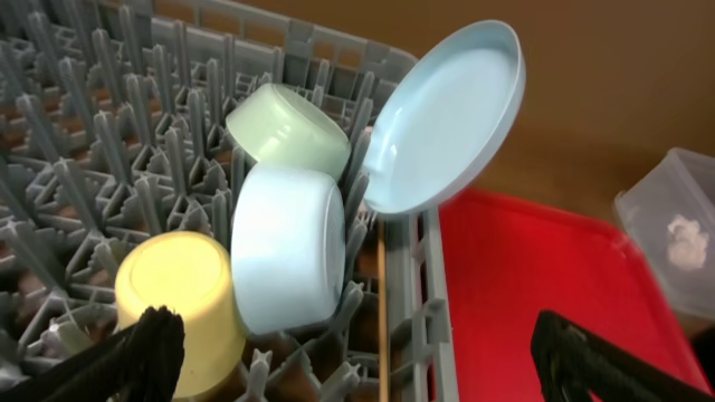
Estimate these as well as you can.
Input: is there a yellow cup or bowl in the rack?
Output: Yes, there's a yellow one in the rack.
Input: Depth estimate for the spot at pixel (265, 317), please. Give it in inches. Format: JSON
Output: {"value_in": 8}
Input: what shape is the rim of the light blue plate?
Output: round, looks oval from this angle
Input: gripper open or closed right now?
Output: open
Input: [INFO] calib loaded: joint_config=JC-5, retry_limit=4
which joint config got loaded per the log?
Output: The log shows joint config JC-5.
